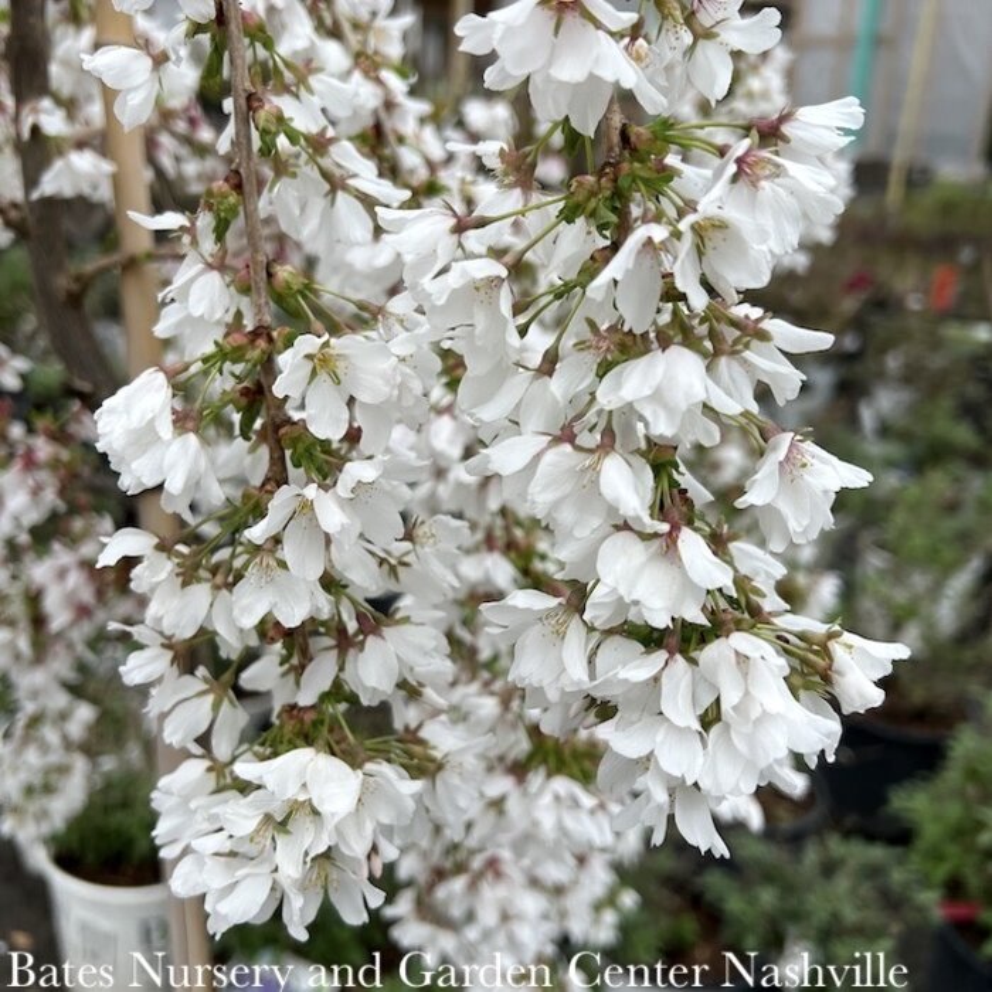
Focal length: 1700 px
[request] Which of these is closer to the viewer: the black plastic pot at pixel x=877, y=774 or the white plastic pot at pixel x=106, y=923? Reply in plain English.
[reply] The white plastic pot sits closer.
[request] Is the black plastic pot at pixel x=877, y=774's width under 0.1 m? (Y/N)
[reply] N
